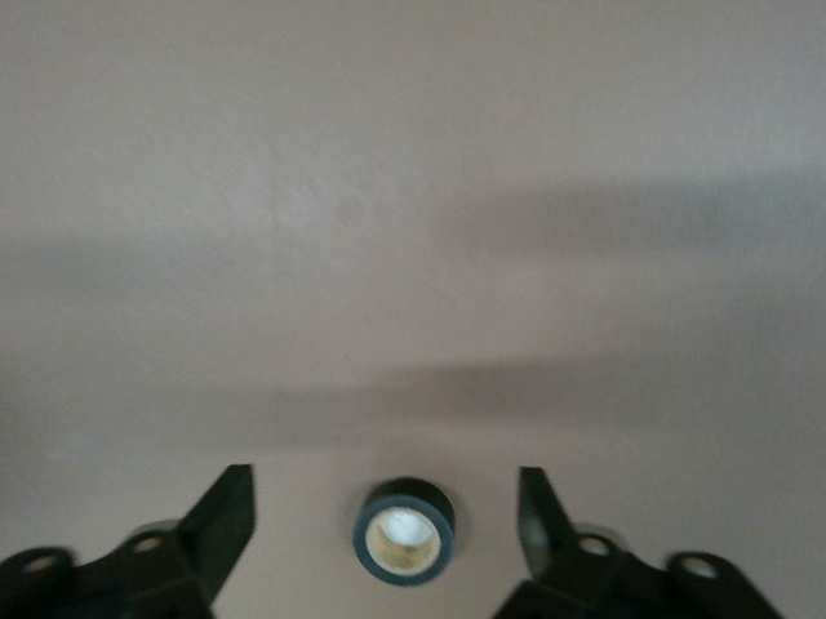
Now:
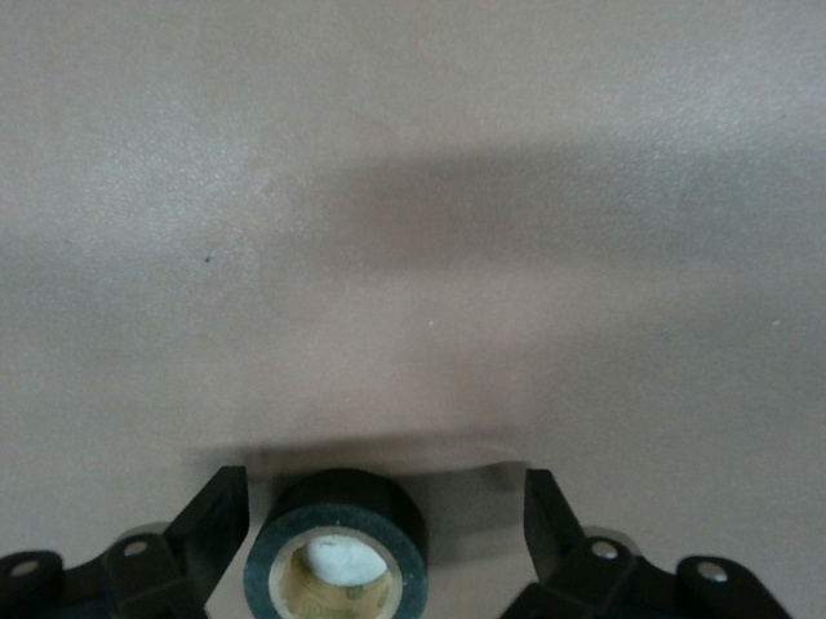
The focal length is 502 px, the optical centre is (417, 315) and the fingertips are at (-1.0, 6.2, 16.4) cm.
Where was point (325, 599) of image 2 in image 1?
[395, 555]
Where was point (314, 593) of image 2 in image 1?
[389, 551]
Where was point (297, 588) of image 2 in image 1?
[381, 547]
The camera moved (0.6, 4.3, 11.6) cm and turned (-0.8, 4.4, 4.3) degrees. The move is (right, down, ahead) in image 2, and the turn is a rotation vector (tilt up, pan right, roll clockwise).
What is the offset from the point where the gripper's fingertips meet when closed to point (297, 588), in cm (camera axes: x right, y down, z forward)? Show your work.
In image 1: (381, 547)
Lens distortion: small
Without the rotation = (381, 547) rotated by (0.8, -4.4, -4.3) degrees = (360, 544)
Parallax in x = 360 - 297 = 63 px
Pixels from centre = 360 - 417 = -57 px
Depth = (focal length * move right - pixels from centre * move ahead) / parallax = (502 * 0.6 - (-57) * 11.6) / 63 = (301.2 - (-661.2)) / 63 = 962.4 / 63 = 15.3 cm
Right of the camera = (x - centre x) * depth / focal length = (297 - 417) * 15.3 / 502 = -3.7 cm
Down from the camera = (y - centre y) * depth / focal length = (588 - 315) * 15.3 / 502 = 8.3 cm
Offset = (right, down, depth) - fingertips = (-3.7, 8.3, 15.3) - (-1.0, 6.2, 16.4) = (-2.7, 2.1, -1.1) cm
Between the fingers? no
